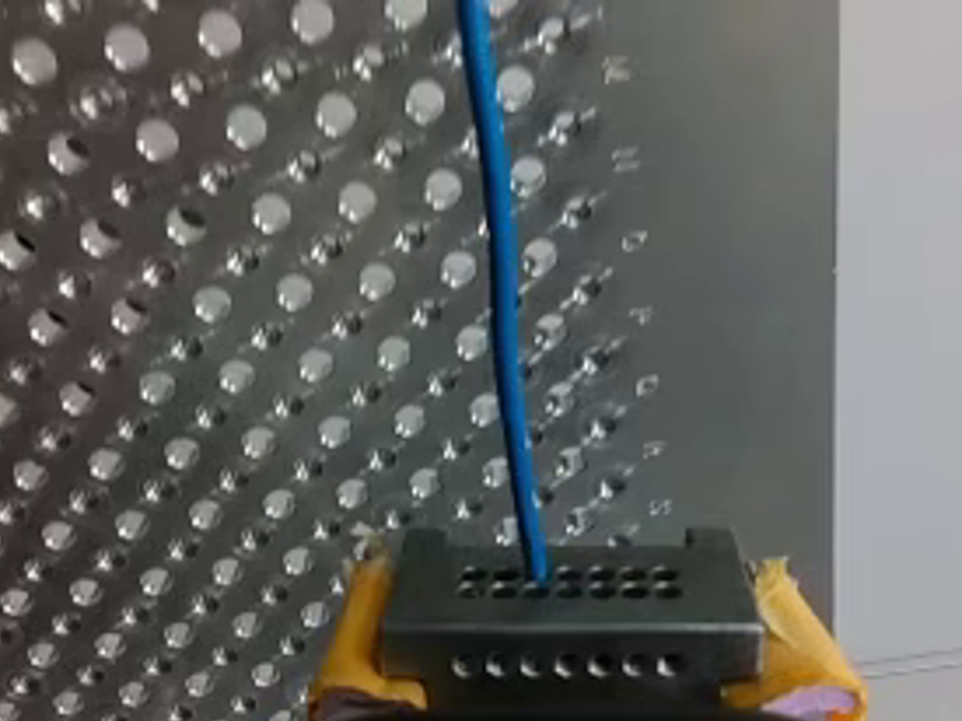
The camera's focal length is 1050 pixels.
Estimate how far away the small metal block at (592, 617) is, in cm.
12.2
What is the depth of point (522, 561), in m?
0.13
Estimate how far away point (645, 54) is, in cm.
23.1
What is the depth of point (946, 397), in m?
0.79
